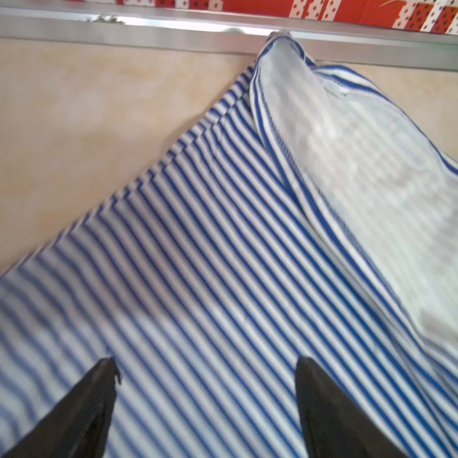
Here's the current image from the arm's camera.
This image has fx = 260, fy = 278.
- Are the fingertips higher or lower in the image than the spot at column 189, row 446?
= higher
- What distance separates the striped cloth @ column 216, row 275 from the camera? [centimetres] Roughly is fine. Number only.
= 17
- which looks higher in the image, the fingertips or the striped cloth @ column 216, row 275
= the striped cloth @ column 216, row 275
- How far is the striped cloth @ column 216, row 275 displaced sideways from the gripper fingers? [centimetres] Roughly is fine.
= right: 1
